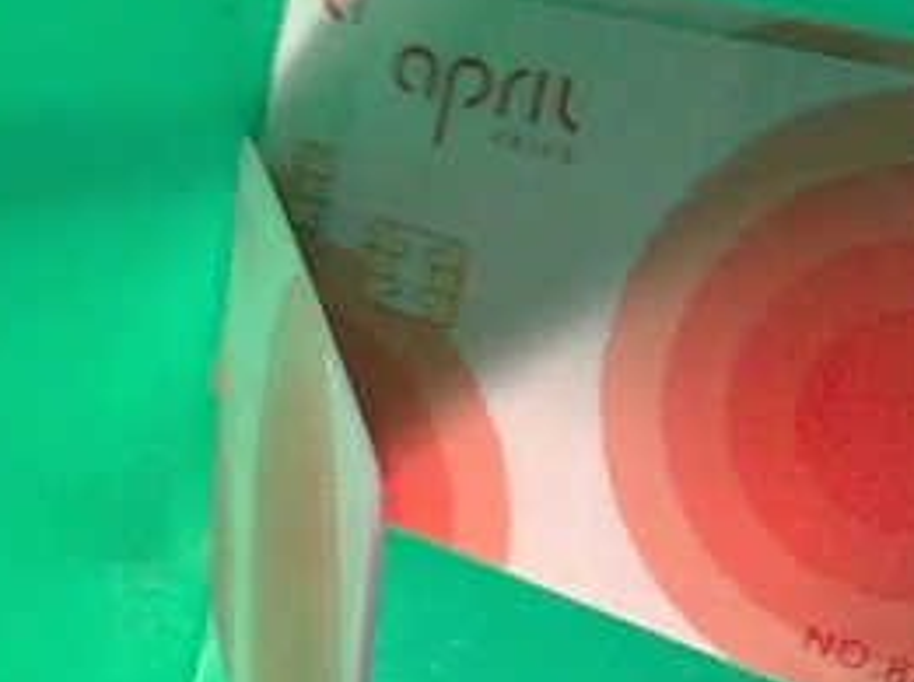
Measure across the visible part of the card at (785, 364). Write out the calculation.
True size ≈ 5.5 cm
Endpoints: (712, 651), (864, 61)
Size in the image = √((864 - 712)² + (651 - 61)²) = 609 px
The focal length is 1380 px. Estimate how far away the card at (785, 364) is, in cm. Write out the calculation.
Distance = focal length × true size / size in the image = 1380 × 5.5 / 609 = 12.5 cm
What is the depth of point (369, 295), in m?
0.14
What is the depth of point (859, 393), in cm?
11.8
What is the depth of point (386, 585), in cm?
15.9
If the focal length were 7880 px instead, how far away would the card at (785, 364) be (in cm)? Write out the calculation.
Distance = focal length × true size / size in the image = 7880 × 5.5 / 609 = 71.2 cm
